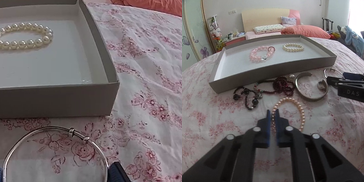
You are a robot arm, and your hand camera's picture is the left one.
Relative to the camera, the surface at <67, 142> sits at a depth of 0.13 meters.
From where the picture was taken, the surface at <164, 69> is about 0.22 meters away.
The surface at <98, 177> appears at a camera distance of 0.12 meters.
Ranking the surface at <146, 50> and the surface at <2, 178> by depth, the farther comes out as the surface at <146, 50>.
